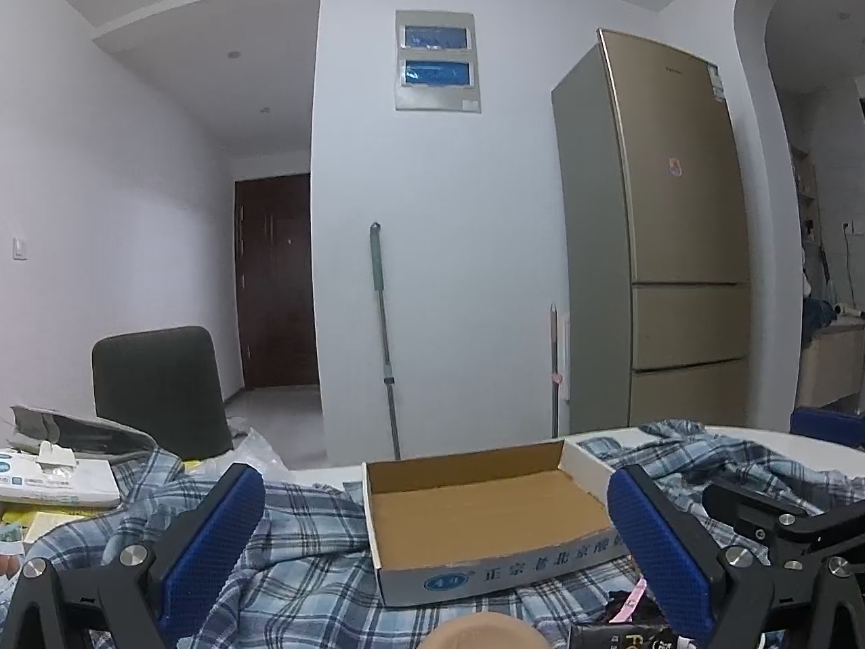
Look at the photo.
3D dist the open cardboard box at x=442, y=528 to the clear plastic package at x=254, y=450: 258 millimetres
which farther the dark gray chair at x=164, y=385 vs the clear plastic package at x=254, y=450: the dark gray chair
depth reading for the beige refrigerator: 1041 millimetres
